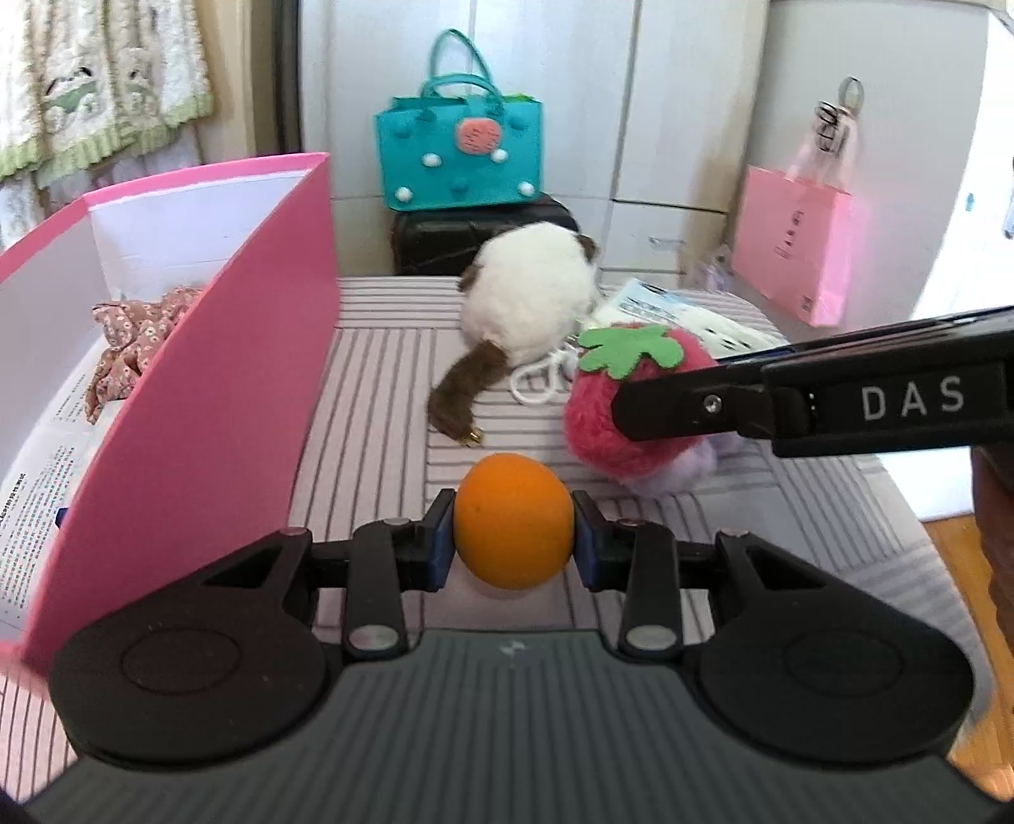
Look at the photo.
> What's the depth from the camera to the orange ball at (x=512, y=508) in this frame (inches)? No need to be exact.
Roughly 5 in.
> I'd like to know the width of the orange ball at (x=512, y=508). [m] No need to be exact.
Looks like 0.03 m.
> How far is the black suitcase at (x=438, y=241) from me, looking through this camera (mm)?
814 mm, roughly.
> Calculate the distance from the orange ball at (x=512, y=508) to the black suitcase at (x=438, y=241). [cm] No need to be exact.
roughly 76 cm
